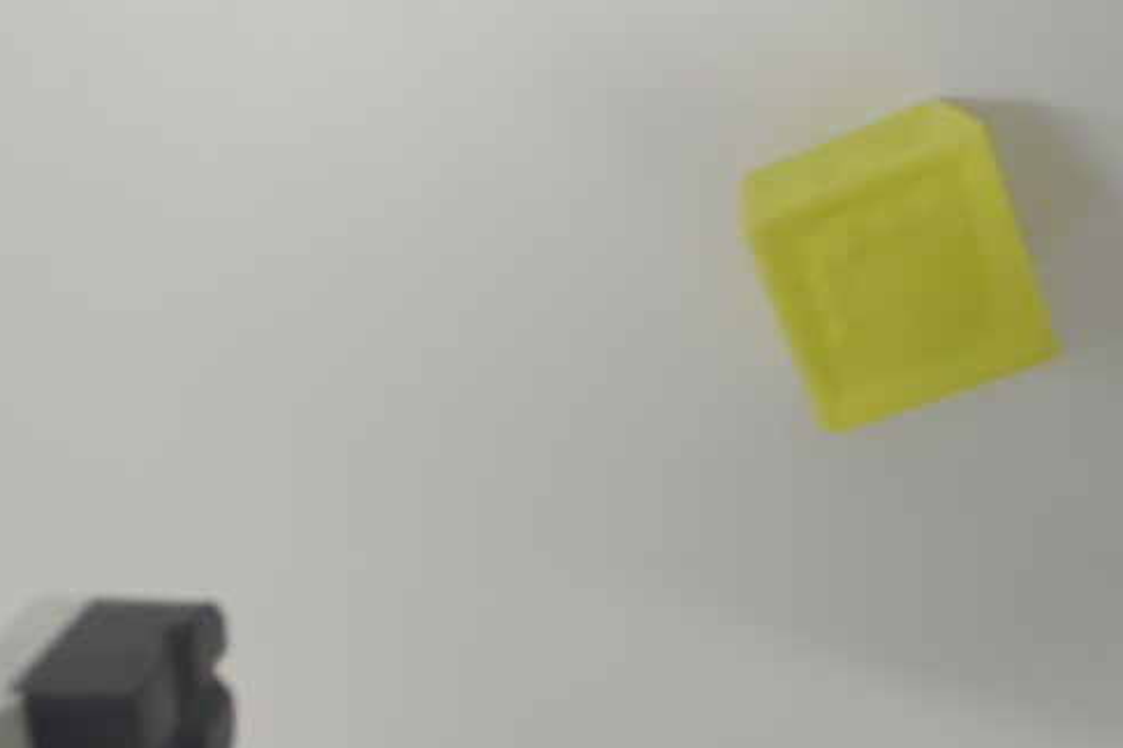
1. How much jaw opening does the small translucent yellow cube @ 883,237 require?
Something like 5.5 centimeters.
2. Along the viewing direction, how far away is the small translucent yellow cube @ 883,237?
The small translucent yellow cube @ 883,237 sits about 25.4 centimeters away.
